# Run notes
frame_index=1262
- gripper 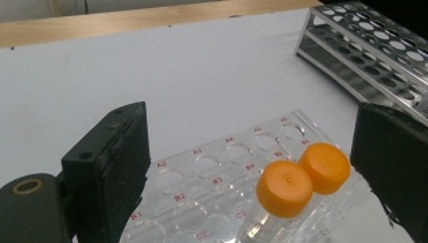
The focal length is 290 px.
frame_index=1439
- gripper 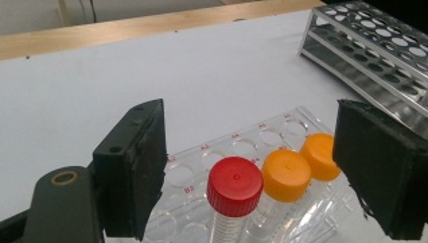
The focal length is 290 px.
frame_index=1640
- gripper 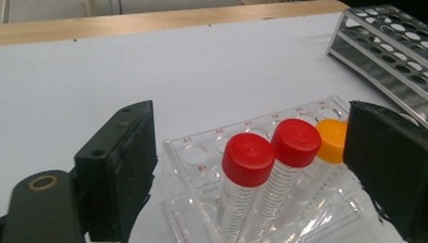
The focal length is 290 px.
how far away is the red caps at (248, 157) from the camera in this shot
0.116 m
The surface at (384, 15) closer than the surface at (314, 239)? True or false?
false
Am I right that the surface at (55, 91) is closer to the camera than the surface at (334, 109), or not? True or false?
false
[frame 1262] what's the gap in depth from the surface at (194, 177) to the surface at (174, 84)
0.167 m
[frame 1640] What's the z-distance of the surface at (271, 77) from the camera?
0.384 m
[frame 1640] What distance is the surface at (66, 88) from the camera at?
0.318 m
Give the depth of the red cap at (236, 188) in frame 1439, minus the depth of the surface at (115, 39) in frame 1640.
-0.294 m
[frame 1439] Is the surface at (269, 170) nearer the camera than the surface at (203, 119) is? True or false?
true
